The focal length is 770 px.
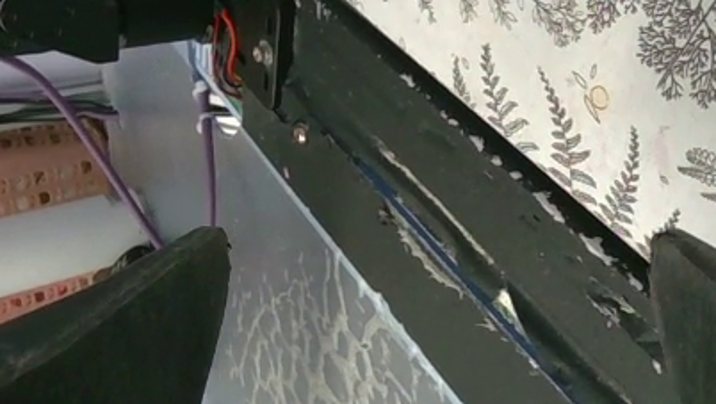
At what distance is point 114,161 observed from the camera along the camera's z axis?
0.85 m

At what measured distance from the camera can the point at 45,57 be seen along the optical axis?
0.79m

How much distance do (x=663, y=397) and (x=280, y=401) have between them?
0.36 m

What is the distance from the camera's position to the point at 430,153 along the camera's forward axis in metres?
0.33

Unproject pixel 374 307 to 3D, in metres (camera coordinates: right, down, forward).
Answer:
(0.010, 0.053, 0.401)

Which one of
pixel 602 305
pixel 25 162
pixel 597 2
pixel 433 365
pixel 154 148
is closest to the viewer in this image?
pixel 597 2

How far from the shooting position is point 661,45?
0.21 m

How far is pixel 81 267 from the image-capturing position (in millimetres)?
756

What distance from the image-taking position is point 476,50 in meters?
0.28

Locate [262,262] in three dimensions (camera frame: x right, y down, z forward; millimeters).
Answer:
(-62, 40, 531)

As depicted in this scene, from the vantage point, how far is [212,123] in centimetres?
54.9

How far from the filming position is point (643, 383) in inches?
9.83

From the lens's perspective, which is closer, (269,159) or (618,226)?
(618,226)

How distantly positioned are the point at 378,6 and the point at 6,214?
1.990 ft

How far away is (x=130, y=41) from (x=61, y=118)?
40.4cm

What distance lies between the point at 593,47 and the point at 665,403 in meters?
0.12

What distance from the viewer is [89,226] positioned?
75.4cm

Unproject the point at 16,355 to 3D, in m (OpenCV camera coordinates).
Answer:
(-0.037, 0.017, 0.090)

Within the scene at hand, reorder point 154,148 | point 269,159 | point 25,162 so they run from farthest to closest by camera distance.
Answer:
point 25,162 > point 154,148 > point 269,159

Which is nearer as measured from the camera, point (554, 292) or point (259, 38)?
point (554, 292)

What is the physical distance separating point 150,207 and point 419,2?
0.52 metres

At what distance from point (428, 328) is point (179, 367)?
238mm

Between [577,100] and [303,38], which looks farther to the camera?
[303,38]
